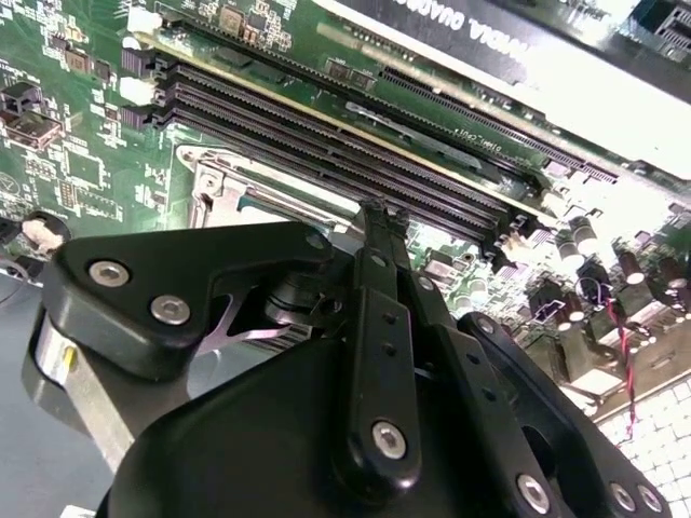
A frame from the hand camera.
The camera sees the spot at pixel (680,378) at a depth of 6.4in.
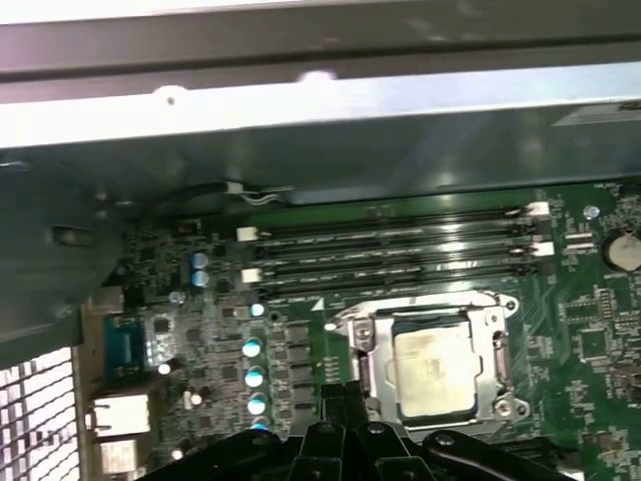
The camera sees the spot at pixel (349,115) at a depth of 2.5in.
